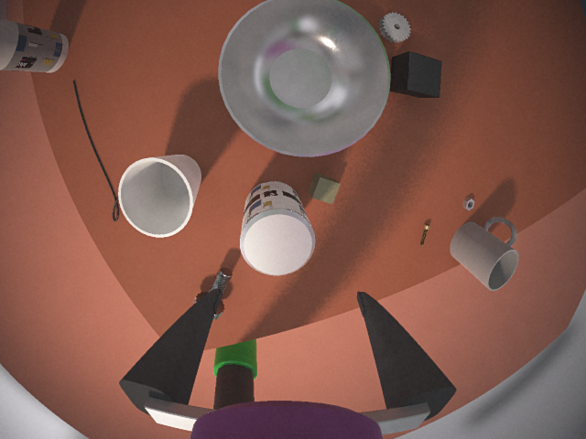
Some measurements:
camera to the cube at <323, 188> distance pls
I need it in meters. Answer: 0.321 meters
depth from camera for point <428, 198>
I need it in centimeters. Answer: 37.6 centimeters
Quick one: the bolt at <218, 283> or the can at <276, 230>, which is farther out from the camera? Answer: the bolt
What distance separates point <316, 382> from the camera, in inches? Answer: 72.3 inches
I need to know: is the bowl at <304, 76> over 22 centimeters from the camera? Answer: yes
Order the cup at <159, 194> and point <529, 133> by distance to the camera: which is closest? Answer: the cup at <159, 194>
